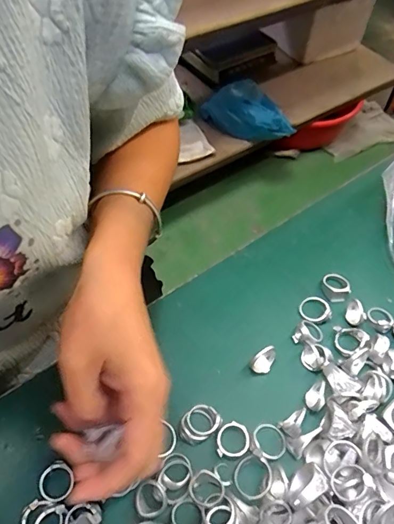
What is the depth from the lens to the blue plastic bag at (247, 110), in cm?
123.8
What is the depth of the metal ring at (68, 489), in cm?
25.8
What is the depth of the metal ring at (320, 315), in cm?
34.2
